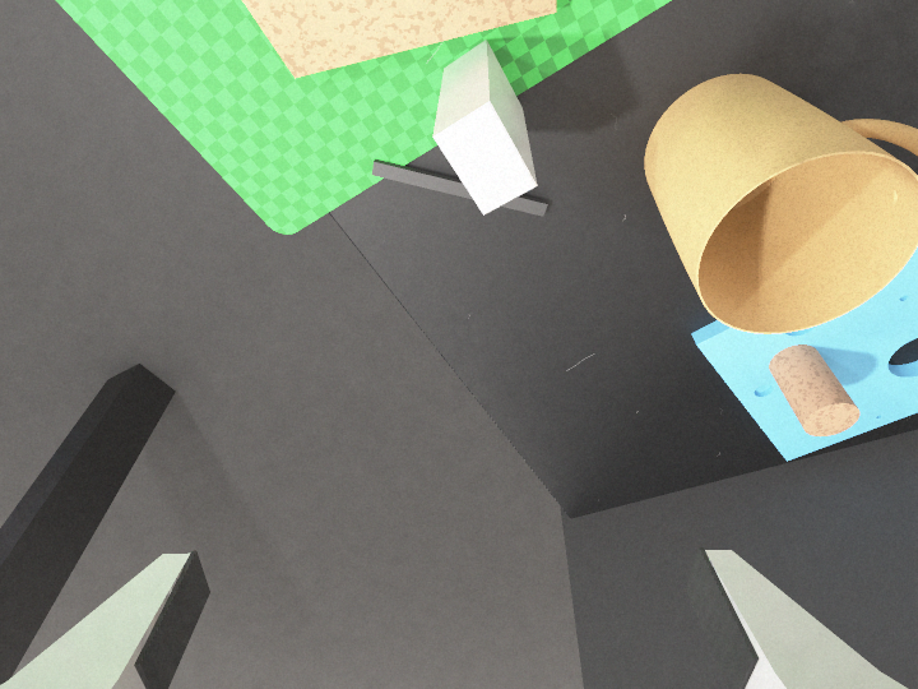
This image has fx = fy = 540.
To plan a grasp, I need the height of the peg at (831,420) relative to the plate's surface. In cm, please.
6.4 cm
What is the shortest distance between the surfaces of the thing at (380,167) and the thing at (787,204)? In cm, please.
6.6 cm
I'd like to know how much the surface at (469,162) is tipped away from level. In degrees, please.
0°
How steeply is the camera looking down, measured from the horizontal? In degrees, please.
48°
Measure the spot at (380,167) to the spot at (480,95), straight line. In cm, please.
13.1 cm
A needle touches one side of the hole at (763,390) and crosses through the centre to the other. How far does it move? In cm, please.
1.5 cm
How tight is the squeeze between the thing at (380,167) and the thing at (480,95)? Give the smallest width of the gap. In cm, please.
3.4 cm
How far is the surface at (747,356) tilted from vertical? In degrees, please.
90°
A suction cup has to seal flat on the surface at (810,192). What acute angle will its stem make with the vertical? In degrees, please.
88°
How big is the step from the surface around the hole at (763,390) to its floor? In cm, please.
0.5 cm
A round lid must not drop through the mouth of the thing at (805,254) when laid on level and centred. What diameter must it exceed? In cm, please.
9.7 cm
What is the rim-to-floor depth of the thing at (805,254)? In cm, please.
12.0 cm
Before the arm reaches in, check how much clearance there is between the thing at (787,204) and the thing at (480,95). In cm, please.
8.1 cm
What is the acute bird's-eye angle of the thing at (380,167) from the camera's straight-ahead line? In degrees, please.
78°
